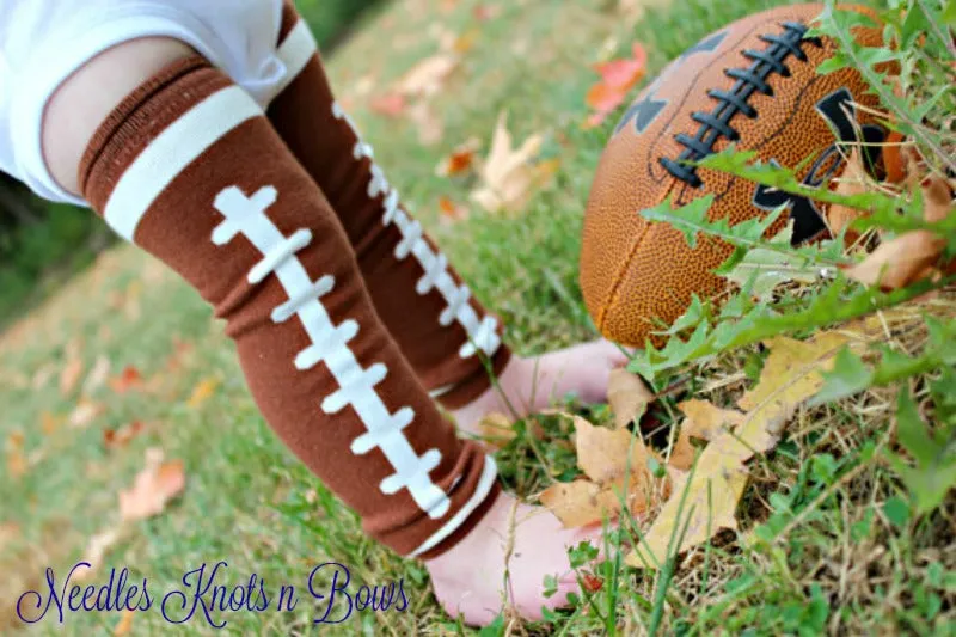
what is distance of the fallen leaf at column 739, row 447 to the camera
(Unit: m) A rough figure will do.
around 0.51 m

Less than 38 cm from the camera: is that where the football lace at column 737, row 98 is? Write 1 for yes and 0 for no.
0

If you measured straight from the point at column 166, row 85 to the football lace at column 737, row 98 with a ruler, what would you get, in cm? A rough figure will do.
around 24 cm

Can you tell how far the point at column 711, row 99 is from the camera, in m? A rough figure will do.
around 0.58 m

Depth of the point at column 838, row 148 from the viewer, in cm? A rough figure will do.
around 56 cm

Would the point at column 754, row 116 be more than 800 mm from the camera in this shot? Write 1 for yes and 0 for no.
0

